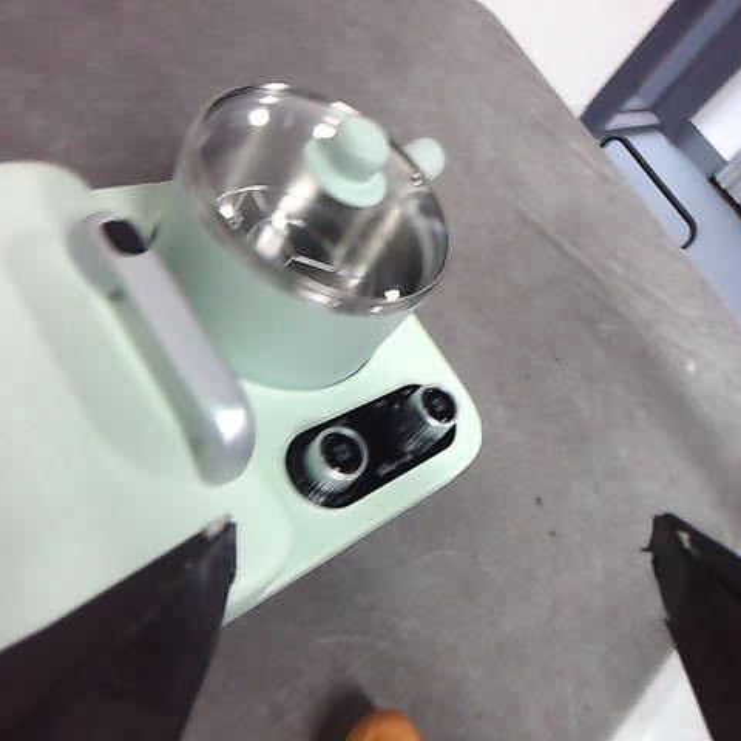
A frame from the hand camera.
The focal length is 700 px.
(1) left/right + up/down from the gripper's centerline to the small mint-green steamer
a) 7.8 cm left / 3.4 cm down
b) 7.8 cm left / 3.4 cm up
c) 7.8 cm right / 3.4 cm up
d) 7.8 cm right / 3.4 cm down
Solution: b)
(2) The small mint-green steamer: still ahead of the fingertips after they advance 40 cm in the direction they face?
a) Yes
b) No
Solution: b)
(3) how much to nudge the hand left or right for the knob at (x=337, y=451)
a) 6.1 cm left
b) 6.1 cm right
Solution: a)
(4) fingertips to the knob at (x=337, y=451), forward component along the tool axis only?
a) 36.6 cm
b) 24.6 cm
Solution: b)
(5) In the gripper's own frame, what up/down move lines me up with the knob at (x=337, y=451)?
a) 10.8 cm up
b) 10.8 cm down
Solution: b)
